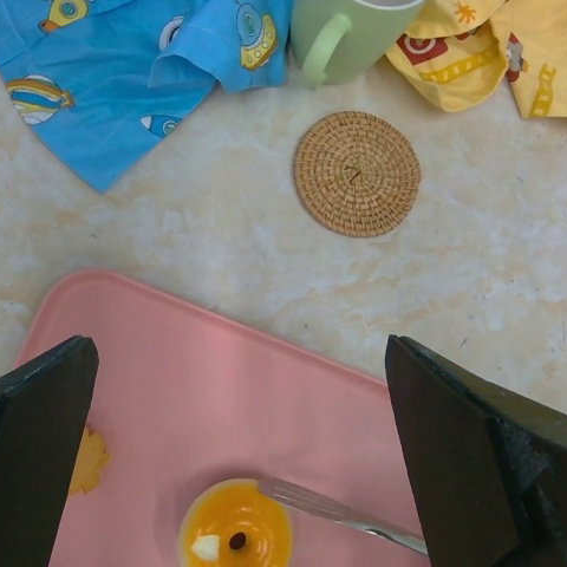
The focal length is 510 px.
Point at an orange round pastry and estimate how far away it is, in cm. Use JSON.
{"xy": [235, 534], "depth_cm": 29.6}
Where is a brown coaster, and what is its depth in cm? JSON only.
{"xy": [357, 171], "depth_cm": 38.1}
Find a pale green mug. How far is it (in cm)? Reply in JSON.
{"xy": [343, 30], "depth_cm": 30.6}
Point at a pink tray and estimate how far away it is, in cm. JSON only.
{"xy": [221, 406], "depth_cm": 34.1}
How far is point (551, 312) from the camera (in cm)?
39.2
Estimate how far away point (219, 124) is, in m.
0.378
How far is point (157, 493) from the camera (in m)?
0.326
